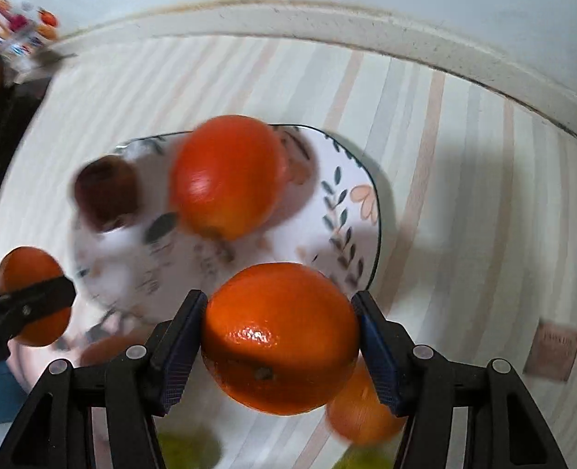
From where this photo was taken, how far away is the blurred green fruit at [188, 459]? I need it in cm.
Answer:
17.4 cm.
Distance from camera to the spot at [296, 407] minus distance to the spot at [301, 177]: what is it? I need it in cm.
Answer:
-12.4 cm.
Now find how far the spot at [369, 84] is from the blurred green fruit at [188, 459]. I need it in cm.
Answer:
36.7 cm.
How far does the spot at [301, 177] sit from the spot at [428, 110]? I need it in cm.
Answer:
13.4 cm.
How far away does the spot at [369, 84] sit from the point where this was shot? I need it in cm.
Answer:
23.0 cm.
